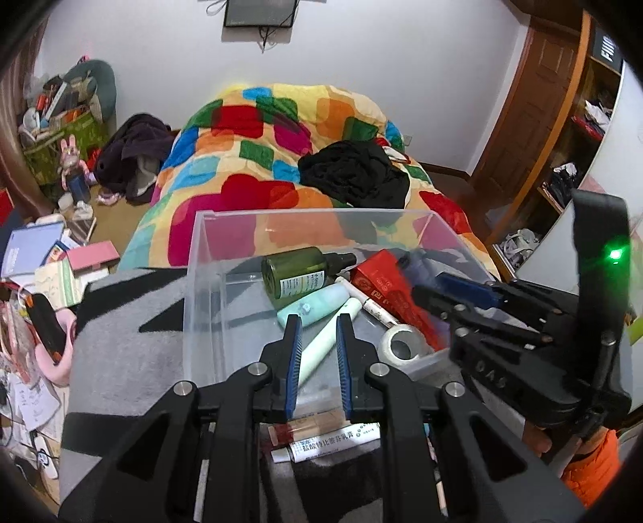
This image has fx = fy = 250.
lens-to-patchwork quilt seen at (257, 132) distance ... 24.6 inches
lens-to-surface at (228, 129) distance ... 23.5 inches
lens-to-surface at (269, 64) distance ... 45.0 inches
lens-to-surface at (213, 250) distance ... 8.5 inches
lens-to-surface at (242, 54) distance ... 40.9 inches
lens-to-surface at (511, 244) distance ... 47.7 inches
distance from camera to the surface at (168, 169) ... 22.1 inches
